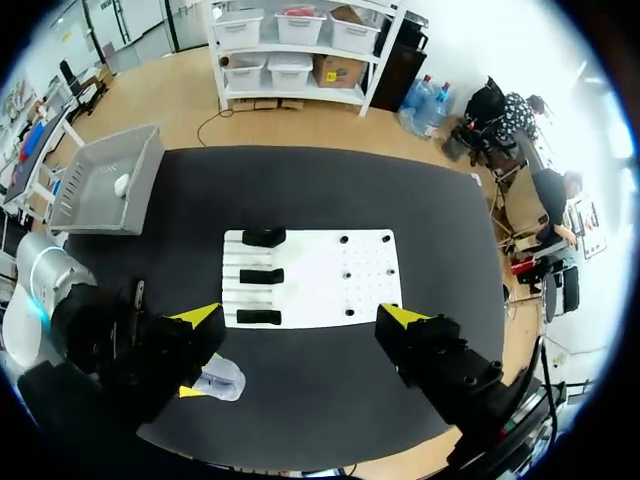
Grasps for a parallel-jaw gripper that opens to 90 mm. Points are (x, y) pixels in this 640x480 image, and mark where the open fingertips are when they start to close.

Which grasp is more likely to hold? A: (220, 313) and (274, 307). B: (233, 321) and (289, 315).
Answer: B

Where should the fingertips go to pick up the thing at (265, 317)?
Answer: [[259, 302], [260, 329]]

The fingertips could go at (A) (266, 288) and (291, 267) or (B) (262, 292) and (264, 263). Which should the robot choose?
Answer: B

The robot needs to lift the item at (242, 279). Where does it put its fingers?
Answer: [[262, 264], [263, 291]]

